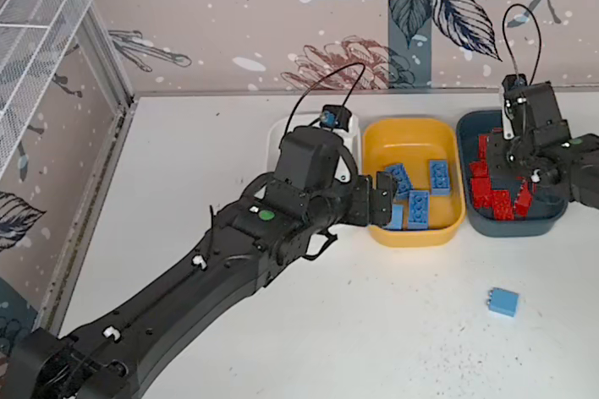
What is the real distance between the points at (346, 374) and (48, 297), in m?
0.520
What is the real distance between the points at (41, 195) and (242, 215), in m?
0.574
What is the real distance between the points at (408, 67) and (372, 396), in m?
0.638
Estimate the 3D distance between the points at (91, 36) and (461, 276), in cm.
79.3
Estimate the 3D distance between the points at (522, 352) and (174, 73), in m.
0.840
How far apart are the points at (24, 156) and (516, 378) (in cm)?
81.9
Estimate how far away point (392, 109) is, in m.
1.255
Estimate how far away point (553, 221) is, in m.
0.996
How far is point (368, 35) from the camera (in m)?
1.186
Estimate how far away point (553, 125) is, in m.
0.777
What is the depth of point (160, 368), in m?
0.487
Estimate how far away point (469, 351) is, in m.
0.896
